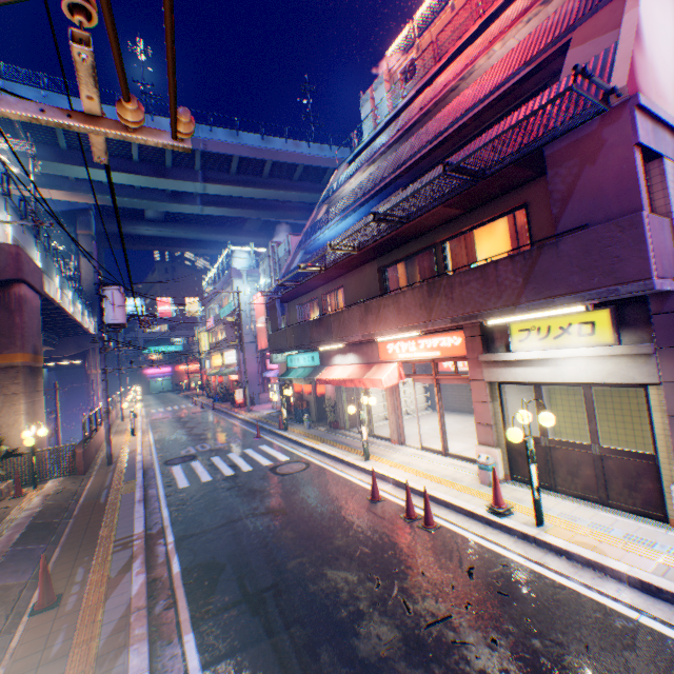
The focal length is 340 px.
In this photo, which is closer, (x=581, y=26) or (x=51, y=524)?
(x=581, y=26)

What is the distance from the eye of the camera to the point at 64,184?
34156mm

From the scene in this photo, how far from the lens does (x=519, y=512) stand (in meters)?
7.10

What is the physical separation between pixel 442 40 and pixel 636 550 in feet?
70.1

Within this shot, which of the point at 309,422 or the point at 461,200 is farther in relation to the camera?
the point at 309,422

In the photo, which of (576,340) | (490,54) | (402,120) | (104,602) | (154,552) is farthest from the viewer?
(402,120)

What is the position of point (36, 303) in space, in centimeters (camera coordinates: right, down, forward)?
(-1317, -145, 1477)

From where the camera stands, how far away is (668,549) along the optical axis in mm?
5469

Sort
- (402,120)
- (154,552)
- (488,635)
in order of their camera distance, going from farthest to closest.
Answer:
1. (402,120)
2. (154,552)
3. (488,635)

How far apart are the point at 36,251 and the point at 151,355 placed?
5904cm

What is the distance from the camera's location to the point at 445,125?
433 inches

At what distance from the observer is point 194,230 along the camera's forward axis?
2009 inches

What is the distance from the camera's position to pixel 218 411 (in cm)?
3059

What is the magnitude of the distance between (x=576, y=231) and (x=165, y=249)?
200 feet

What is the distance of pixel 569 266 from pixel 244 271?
1142 inches

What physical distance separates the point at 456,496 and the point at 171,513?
305 inches

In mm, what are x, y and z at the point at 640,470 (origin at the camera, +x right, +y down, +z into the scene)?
(5723, 2509, 6348)

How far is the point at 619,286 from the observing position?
5.55 metres

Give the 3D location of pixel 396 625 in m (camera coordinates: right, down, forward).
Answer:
(0.85, 4.12, 4.82)

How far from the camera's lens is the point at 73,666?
4.46 meters

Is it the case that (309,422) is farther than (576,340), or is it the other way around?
(309,422)

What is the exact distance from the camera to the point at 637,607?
15.3 feet

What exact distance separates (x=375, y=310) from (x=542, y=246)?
18.0 ft
